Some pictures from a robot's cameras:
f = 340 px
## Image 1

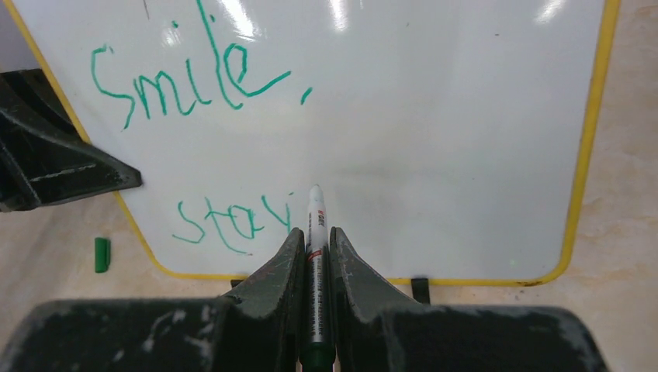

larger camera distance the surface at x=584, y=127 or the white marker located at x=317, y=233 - The surface at x=584, y=127.
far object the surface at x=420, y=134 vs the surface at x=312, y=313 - The surface at x=420, y=134.
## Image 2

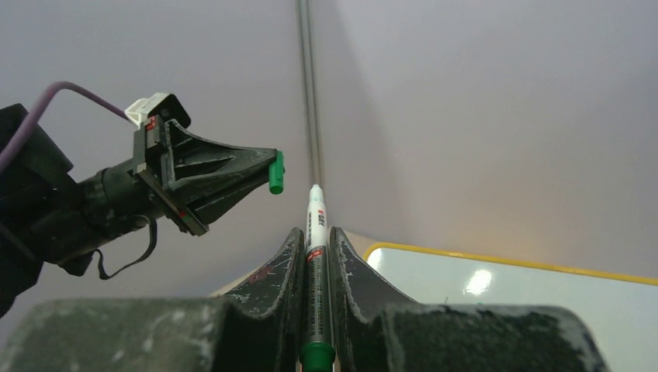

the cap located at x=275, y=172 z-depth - 262 millimetres.
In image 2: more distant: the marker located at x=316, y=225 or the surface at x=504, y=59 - The surface at x=504, y=59.
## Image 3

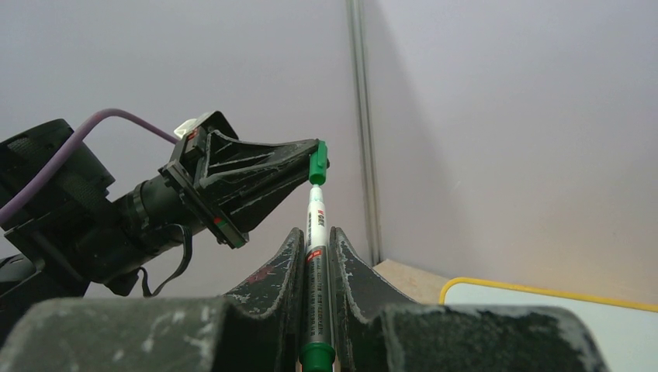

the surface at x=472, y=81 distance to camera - 707 millimetres.
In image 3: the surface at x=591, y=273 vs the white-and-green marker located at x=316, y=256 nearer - The white-and-green marker located at x=316, y=256.
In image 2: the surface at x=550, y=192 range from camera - 631 millimetres.
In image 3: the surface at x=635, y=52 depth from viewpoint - 516 millimetres.
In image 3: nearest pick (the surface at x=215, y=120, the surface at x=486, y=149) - The surface at x=215, y=120.
